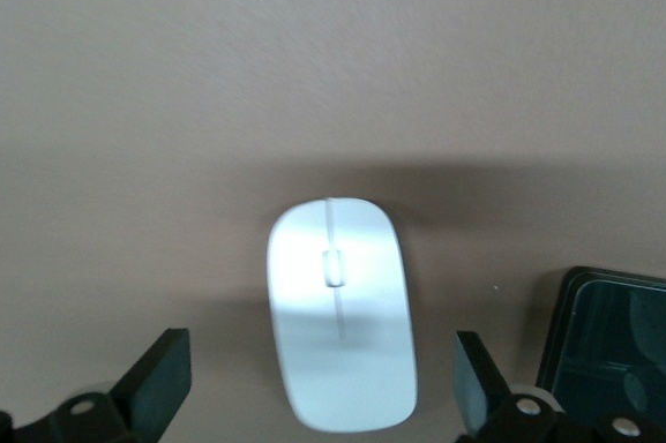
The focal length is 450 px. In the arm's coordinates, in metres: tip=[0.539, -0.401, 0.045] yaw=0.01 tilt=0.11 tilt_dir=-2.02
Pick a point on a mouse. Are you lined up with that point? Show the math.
Mouse: at (342, 313)
Spot straight below the gripper: (330, 303)
Offset right in the picture ≈ 0.005 m
Offset up in the picture ≈ -0.004 m
Picture right, in the arm's axes = (cos(yaw), sin(yaw)) = (cos(0.01), sin(0.01)) = (1.000, 0.010)
Picture up, in the arm's axes = (-sin(yaw), cos(yaw)) = (-0.010, 1.000)
Move = offset right * picture right + offset up * picture up = 0.005 * (1.000, 0.010) + (-0.004) * (-0.010, 1.000) = (0.005, -0.004) m
Target = tip + move = (0.539, -0.401) + (0.005, -0.004) = (0.544, -0.405) m
Distance to move = sqrt(0.005^2 + (-0.004)^2) = 0.006 m
Lined up (within 0.02 m)? 0.006 < 0.02, so yes
